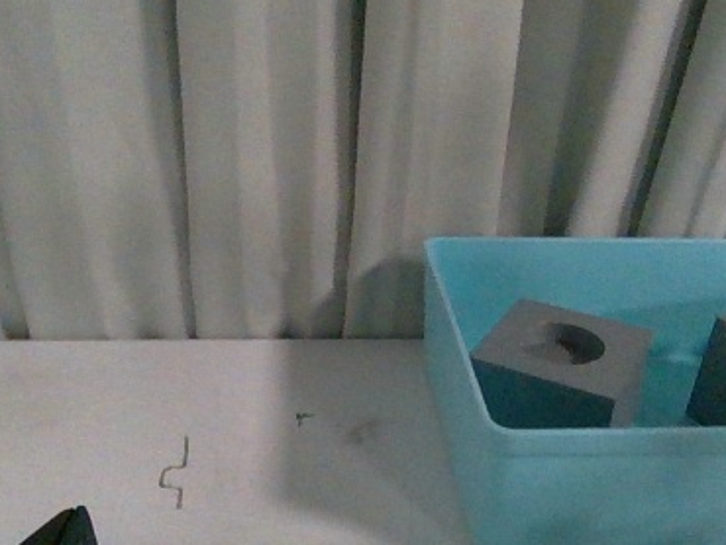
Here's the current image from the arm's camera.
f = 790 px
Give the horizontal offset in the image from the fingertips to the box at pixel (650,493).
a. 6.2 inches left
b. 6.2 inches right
b.
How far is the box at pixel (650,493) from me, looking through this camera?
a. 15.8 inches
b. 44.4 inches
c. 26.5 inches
a.
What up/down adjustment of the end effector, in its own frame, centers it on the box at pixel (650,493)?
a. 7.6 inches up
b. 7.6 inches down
b.
